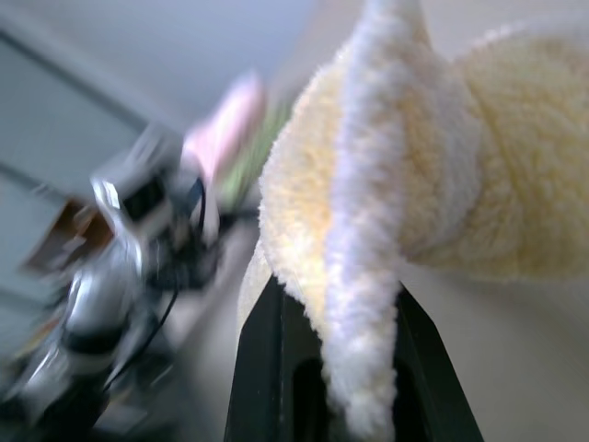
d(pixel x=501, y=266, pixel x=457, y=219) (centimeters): 2.2
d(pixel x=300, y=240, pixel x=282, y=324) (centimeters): 1.5
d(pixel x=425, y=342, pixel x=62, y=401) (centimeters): 43.0
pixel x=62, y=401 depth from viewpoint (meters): 0.369
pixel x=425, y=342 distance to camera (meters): 0.065
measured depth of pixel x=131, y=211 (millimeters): 286
